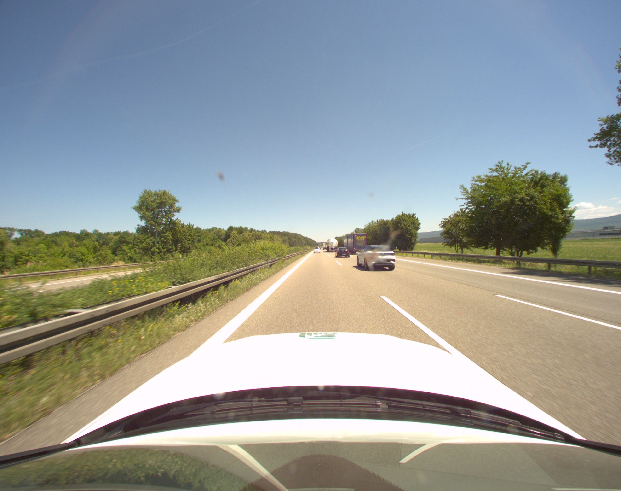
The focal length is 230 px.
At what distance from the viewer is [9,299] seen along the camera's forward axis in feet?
9.23

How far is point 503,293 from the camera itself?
23.4 feet

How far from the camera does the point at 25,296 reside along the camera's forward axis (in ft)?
9.86

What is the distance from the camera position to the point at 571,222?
18.5 meters

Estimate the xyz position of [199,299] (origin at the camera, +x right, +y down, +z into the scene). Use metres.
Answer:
(-3.14, 1.49, 6.32)

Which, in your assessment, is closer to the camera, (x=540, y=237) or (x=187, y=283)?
(x=187, y=283)

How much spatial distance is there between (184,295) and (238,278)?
4.10 meters

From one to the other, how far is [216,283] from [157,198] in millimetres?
36119

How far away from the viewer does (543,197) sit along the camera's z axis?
63.7ft

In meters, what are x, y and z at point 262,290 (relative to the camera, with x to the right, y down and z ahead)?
(-1.85, 1.63, 8.23)

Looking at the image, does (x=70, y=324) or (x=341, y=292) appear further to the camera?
(x=341, y=292)

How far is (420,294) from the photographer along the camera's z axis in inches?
287

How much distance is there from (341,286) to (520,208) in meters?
21.4

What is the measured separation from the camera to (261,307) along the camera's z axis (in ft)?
19.5

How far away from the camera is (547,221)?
1883cm

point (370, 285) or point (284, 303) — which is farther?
point (370, 285)

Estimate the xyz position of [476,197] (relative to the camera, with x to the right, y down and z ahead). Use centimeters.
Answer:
(1820, -513, 2618)

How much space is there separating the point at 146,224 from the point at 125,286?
3687cm

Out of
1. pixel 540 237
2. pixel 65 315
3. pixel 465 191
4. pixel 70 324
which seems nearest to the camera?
pixel 70 324

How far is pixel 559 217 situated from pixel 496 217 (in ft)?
18.5

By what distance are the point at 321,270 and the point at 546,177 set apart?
22067 mm

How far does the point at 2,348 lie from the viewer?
2352mm

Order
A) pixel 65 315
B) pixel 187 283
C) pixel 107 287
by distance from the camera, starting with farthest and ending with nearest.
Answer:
pixel 187 283 → pixel 107 287 → pixel 65 315
